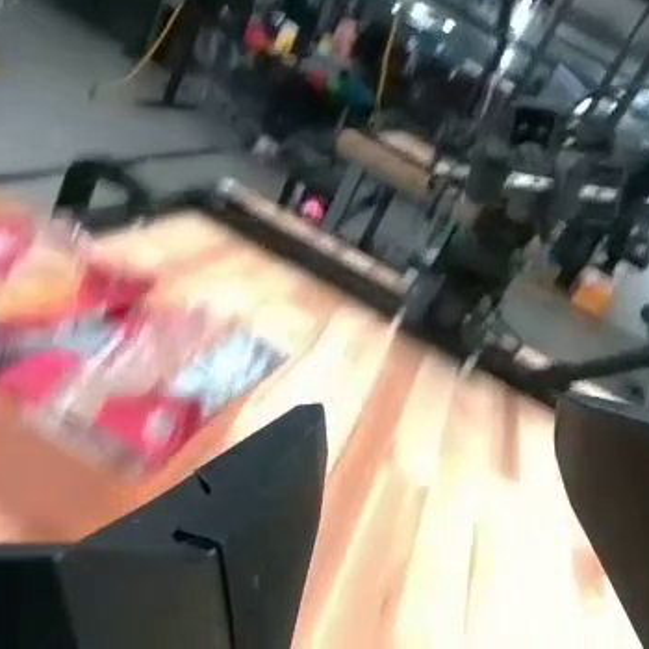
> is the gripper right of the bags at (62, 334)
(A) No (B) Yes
B
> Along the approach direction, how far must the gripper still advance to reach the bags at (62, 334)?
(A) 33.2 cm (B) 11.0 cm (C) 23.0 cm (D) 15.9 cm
C
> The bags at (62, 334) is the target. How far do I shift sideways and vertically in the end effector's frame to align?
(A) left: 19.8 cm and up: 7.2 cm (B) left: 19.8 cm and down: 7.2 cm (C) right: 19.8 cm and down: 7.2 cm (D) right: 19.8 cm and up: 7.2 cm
B
